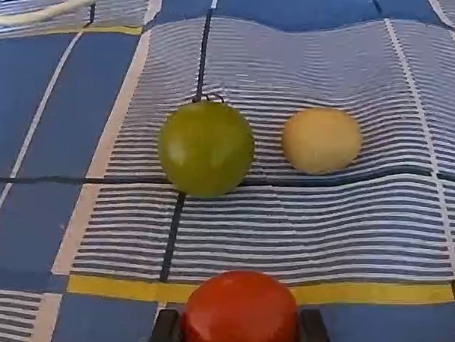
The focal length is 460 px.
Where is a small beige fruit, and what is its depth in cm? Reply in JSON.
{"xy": [320, 138], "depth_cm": 15.7}
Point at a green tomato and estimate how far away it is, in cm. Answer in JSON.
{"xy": [203, 145], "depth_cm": 14.9}
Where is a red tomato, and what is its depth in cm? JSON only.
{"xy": [241, 317], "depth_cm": 11.0}
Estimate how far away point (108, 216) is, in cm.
16.2
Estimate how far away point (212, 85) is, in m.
0.201
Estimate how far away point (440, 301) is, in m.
0.128
